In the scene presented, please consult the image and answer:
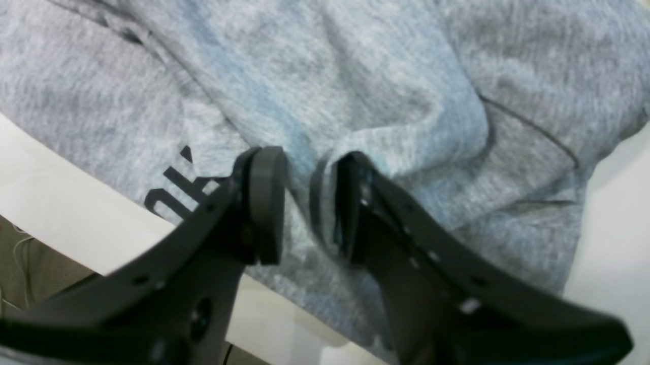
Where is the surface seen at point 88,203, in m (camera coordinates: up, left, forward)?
(-0.011, 0.126, 0.146)

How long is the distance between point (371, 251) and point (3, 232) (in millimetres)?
1169

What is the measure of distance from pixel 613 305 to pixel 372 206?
0.532 feet

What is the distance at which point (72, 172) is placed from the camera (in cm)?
14.4

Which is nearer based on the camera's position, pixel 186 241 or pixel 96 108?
pixel 186 241

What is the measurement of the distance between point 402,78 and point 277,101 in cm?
5.3

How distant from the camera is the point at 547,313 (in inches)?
1.84

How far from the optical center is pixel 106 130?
0.129 metres

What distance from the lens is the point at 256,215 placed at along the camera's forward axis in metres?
0.082

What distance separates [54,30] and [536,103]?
21.7 centimetres

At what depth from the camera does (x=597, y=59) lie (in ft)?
0.344

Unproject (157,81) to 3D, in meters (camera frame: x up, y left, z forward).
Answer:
(0.047, 0.077, 0.128)

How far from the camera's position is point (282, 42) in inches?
4.65

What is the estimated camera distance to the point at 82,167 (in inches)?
5.15

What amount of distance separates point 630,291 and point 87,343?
222mm

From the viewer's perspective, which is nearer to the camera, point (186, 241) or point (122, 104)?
point (186, 241)

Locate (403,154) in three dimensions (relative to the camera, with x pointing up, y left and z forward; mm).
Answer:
(10, -28, 99)

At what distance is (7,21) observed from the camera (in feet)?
0.440

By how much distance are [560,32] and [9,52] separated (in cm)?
24.5

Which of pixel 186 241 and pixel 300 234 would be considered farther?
pixel 300 234

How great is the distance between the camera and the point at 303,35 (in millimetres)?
117
